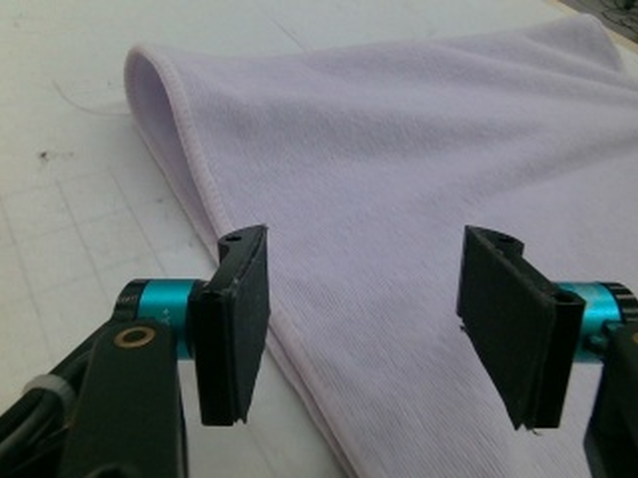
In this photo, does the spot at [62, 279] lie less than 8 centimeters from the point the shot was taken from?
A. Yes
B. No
B
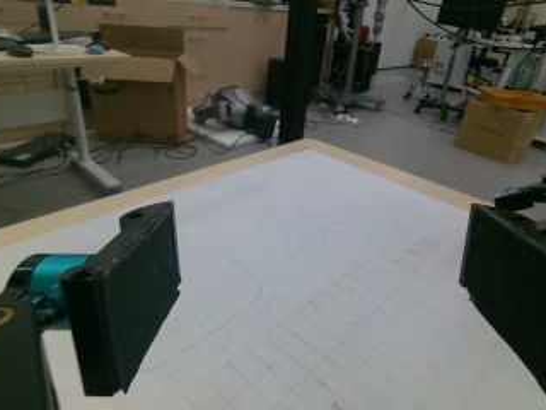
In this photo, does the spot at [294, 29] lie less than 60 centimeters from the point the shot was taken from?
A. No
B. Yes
A
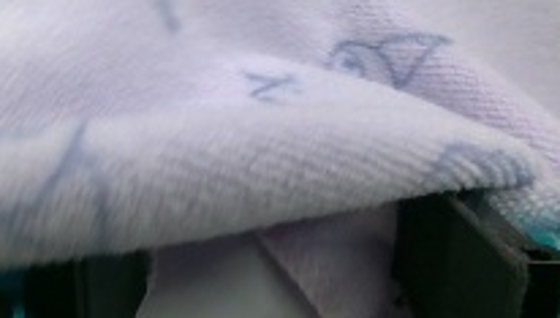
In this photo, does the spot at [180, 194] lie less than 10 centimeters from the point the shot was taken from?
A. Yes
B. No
A
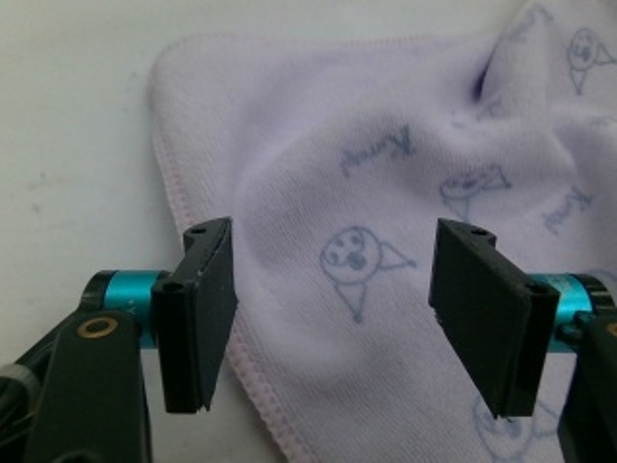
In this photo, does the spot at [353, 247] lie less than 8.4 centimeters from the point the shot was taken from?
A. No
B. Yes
A
